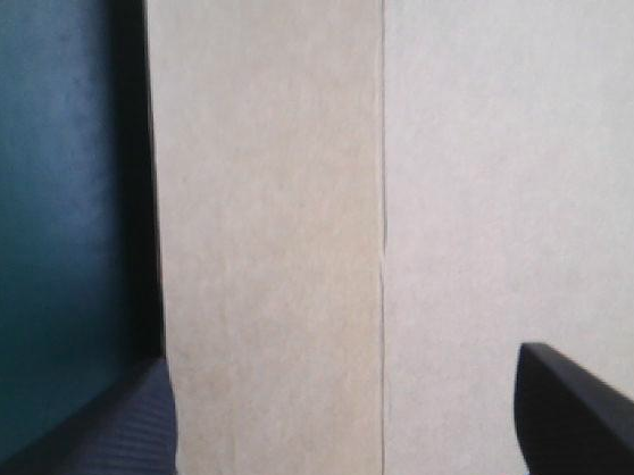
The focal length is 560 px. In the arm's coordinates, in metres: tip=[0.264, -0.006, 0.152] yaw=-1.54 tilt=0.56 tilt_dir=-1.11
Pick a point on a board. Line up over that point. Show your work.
Board: pixel (456, 171)
Going straight down, the gripper lands at: (219, 310)
Gap right in the image ~ 0.105 m
Gap up in the image ~ 0.045 m
Image right, in the arm's axes = (cos(yaw), sin(yaw)) = (cos(-1.54), sin(-1.54)) = (0.031, -1.000)
Image up, in the arm's axes = (-sin(yaw), cos(yaw)) = (1.000, 0.031)
Move = gap right * image right + gap up * image up = 0.105 * (0.031, -1.000) + 0.045 * (1.000, 0.031) = (0.048, -0.104) m
New position = tip + move = (0.264, -0.006) + (0.048, -0.104) = (0.312, -0.110) m
Distance to move = sqrt(0.048**2 + (-0.104)**2) = 0.115 m
Lined up before the move (within 0.02 m)? 0.115 >= 0.02, so no
